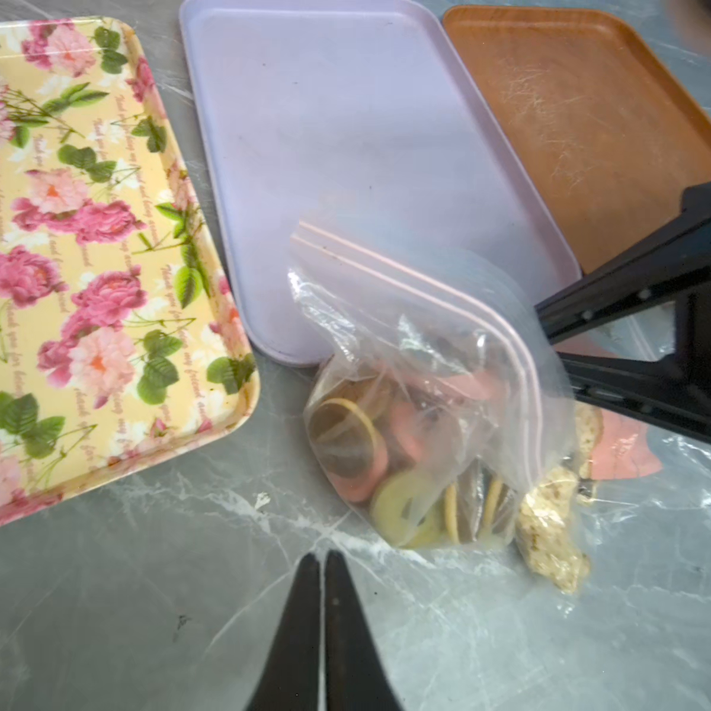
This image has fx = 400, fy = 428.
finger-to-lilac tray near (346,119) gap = 11.5 in.
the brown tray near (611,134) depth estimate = 13.6 in.
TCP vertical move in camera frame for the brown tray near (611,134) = Up.
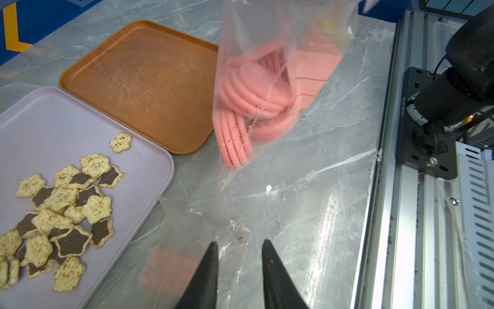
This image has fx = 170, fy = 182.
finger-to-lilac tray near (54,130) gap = 14.1 in.
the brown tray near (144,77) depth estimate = 12.7 in.
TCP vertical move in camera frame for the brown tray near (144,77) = Up.
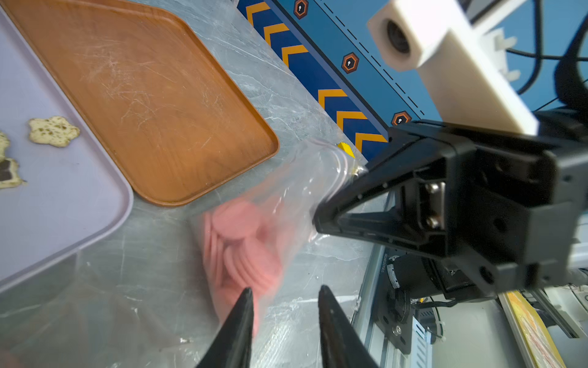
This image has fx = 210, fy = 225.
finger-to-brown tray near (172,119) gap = 10.0 in.
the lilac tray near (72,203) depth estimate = 6.6 in.
